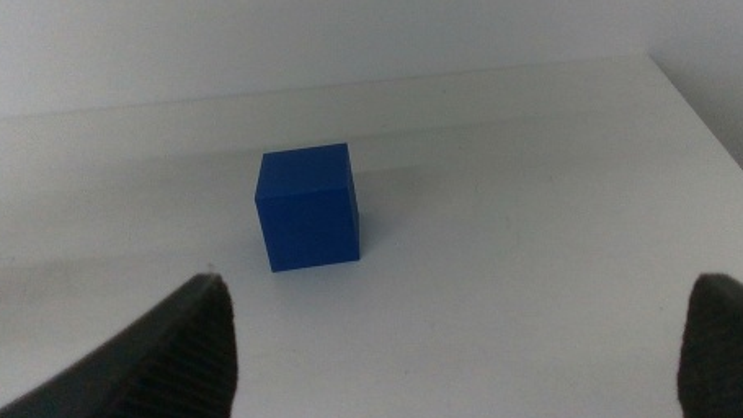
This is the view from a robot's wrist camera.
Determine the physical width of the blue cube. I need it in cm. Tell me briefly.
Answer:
That'd be about 5.2 cm.
